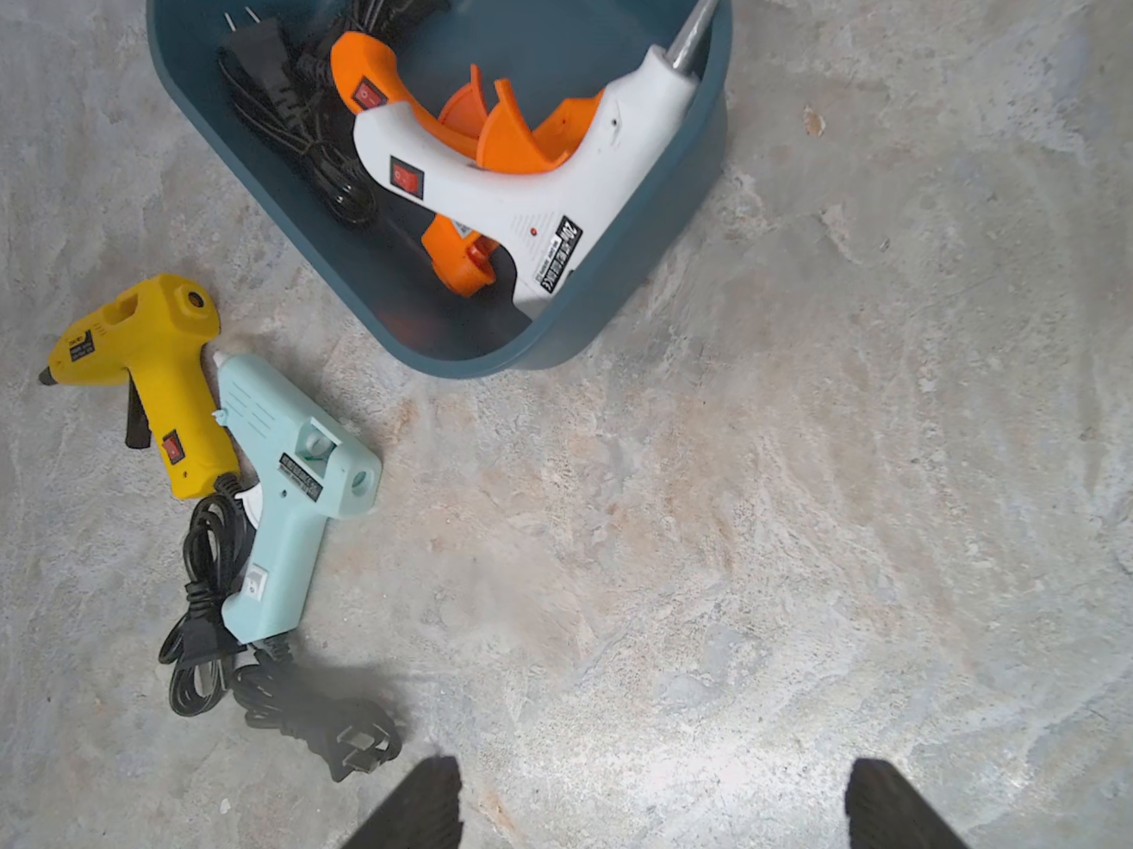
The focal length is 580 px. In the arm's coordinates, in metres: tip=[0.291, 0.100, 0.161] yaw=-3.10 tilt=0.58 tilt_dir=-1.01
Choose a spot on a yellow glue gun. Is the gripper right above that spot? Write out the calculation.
Yellow glue gun: pixel (133, 344)
Spot straight below the gripper: (768, 596)
Gap right in the image ≈ -0.341 m
Gap up in the image ≈ 0.110 m
Image right, in the arm's axes = (cos(yaw), sin(yaw)) = (cos(-3.10), sin(-3.10)) = (-0.999, -0.042)
Image up, in the arm's axes = (-sin(yaw), cos(yaw)) = (0.042, -0.999)
Move = gap right × image right + gap up × image up = -0.341 × (-0.999, -0.042) + 0.110 × (0.042, -0.999) = (0.345, -0.096) m
Target = tip + move = (0.291, 0.100) + (0.345, -0.096) = (0.636, 0.004) m
Length of the move = √(0.345² + (-0.096)²) = 0.358 m
Lined up (within 0.02 m)? 0.358 ≥ 0.02, so no
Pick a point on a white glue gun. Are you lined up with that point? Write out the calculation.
White glue gun: pixel (547, 215)
Spot straight below the gripper: (768, 596)
Gap right in the image ≈ -0.075 m
Gap up in the image ≈ 0.135 m
Image right, in the arm's axes = (cos(yaw), sin(yaw)) = (cos(-3.10), sin(-3.10)) = (-0.999, -0.042)
Image up, in the arm's axes = (-sin(yaw), cos(yaw)) = (0.042, -0.999)
Move = gap right × image right + gap up × image up = -0.075 × (-0.999, -0.042) + 0.135 × (0.042, -0.999) = (0.081, -0.132) m
Target = tip + move = (0.291, 0.100) + (0.081, -0.132) = (0.372, -0.032) m
Length of the move = √(0.081² + (-0.132)²) = 0.155 m
Lined up (within 0.02 m)? 0.155 ≥ 0.02, so no
